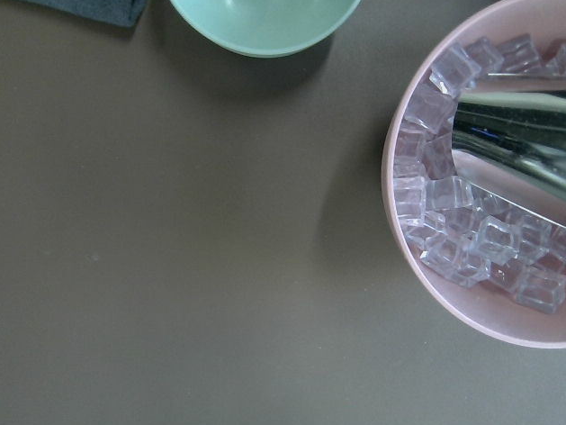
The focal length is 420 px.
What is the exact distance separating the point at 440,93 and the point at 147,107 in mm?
208

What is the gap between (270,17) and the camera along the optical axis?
0.308 meters

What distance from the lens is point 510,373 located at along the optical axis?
34.1 cm

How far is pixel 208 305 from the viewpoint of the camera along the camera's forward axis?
325 mm

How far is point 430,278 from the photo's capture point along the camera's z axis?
0.275 meters

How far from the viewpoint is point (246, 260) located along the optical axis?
324 mm

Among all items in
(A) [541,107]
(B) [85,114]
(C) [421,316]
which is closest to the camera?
(A) [541,107]

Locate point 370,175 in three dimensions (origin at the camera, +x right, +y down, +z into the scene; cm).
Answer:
(6.8, -2.9, 32.4)

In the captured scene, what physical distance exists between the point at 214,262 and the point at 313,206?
0.088 meters

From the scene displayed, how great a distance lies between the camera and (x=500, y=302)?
0.279 meters

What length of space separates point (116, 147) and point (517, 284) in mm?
303

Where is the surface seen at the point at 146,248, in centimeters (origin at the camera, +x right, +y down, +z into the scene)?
(-10.5, 2.7, 32.0)

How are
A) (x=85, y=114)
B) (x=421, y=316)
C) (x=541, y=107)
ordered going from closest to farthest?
(x=541, y=107)
(x=85, y=114)
(x=421, y=316)

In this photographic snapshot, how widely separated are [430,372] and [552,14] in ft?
0.881

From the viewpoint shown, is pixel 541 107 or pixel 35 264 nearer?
pixel 541 107

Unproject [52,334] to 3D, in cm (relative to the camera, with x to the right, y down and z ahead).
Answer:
(-17.7, 9.4, 32.2)

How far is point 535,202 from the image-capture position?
27.2 centimetres

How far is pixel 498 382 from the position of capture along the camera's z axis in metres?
0.340

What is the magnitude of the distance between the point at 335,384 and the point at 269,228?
0.136 meters

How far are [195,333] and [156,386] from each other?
53 mm

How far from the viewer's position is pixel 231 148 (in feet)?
1.043

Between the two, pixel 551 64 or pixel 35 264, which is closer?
pixel 551 64

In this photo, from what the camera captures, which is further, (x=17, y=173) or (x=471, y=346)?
(x=471, y=346)
